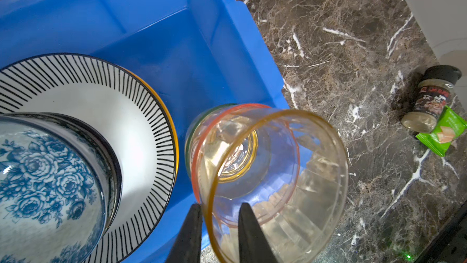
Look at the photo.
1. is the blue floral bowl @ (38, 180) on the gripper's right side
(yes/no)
no
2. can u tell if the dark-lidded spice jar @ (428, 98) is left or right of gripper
right
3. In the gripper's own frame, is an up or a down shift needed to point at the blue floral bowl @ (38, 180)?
down
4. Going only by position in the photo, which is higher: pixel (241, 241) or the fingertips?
the fingertips
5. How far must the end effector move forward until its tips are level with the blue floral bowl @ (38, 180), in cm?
roughly 5.5cm
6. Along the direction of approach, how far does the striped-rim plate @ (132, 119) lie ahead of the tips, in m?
roughly 0.118m
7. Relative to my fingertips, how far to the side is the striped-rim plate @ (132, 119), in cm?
left: 9.7cm
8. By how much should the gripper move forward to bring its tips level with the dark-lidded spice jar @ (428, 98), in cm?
roughly 20.1cm
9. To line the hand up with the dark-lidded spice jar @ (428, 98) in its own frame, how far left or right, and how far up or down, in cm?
right: 34.3cm, then down: 2.0cm
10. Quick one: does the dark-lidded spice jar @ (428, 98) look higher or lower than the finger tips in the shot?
higher
